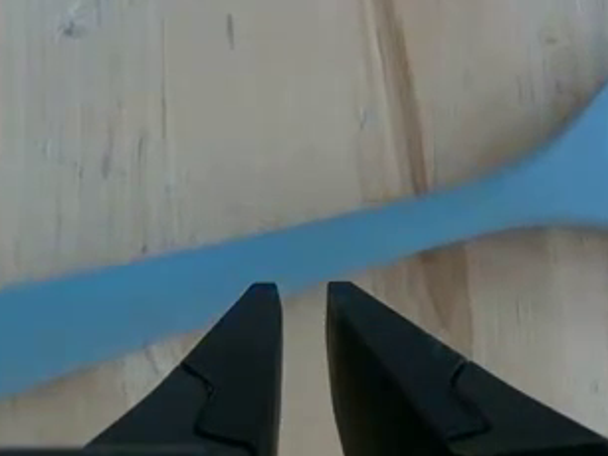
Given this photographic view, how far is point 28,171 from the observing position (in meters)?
0.15

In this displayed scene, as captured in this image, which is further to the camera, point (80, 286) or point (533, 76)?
point (533, 76)

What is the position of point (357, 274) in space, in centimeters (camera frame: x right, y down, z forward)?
(1.2, 1.1, 15.4)

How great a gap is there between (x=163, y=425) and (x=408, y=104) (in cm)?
11.8

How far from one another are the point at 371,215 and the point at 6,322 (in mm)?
83

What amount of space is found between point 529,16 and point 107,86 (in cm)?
10.9

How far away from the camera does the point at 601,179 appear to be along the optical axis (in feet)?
0.48

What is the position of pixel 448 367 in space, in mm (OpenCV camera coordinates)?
(17, 16, 77)

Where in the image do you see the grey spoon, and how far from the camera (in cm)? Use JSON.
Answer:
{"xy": [286, 254], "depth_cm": 14.4}

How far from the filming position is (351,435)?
0.09 meters

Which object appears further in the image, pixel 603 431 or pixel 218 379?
pixel 603 431

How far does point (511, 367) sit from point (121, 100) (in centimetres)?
11.2

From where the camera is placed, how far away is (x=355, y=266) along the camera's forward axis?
0.480ft

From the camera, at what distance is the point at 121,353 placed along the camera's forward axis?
0.14 metres

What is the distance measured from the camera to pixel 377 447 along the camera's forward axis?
8.2 centimetres

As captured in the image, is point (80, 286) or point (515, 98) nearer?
point (80, 286)

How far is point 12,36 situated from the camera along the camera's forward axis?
15.4 cm

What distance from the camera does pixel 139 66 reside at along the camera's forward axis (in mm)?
156
